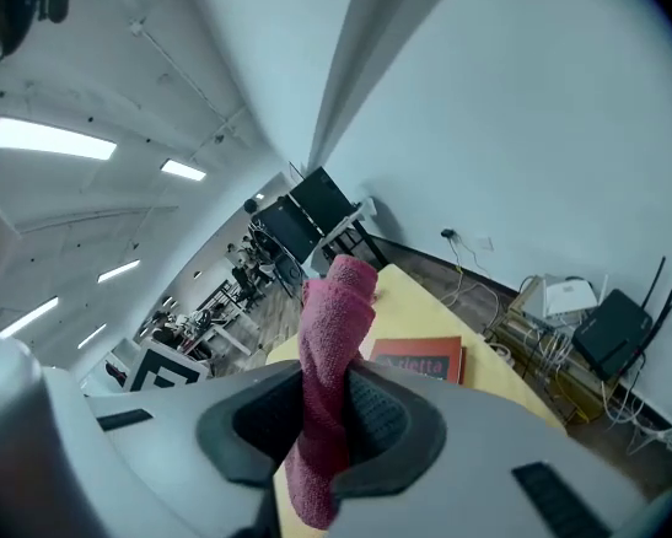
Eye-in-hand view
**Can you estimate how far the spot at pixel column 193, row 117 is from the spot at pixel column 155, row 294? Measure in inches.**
194.5 in

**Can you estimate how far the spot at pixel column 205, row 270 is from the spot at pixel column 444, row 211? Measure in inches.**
218.4 in

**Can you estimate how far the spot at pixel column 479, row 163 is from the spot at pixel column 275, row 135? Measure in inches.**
116.0 in

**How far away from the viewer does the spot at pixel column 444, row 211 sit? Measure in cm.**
100.6 cm

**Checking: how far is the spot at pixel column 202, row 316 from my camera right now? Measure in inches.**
91.0 in

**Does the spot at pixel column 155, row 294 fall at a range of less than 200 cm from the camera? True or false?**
false

